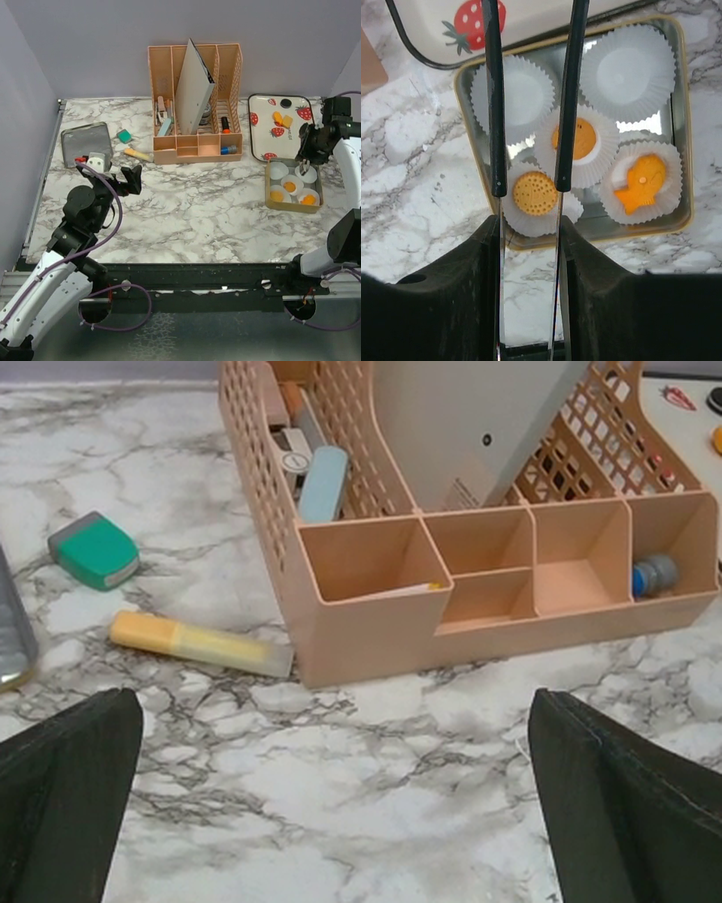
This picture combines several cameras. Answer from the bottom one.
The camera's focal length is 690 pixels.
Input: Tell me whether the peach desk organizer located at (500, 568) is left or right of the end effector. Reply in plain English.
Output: Measured against the claw, the peach desk organizer located at (500, 568) lies right.
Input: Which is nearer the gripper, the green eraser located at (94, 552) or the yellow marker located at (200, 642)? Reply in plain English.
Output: The fingertips lie closer to one of the yellow marker located at (200, 642) and the green eraser located at (94, 552): the yellow marker.
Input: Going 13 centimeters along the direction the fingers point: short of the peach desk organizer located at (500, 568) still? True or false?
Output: true
